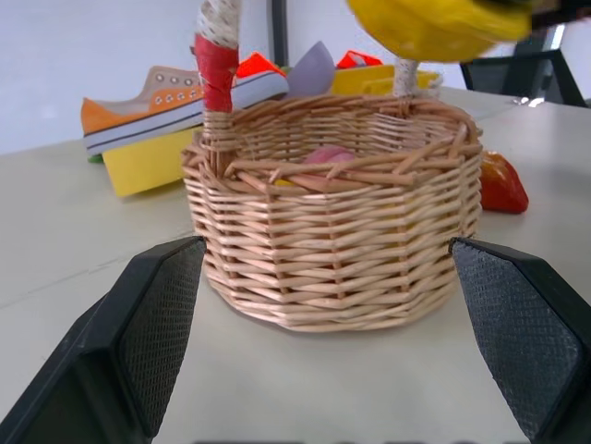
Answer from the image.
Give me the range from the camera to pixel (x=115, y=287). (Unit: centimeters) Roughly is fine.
The camera is 7 cm from pixel (x=115, y=287).
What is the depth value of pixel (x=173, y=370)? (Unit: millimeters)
The depth is 78 mm.
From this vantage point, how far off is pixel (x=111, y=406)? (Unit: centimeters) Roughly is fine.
It's roughly 6 cm from the lens.
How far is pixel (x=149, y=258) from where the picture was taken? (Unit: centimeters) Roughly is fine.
Close to 8 cm.
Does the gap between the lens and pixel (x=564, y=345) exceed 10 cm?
no
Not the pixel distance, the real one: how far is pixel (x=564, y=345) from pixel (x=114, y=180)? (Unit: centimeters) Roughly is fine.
It's about 39 cm.
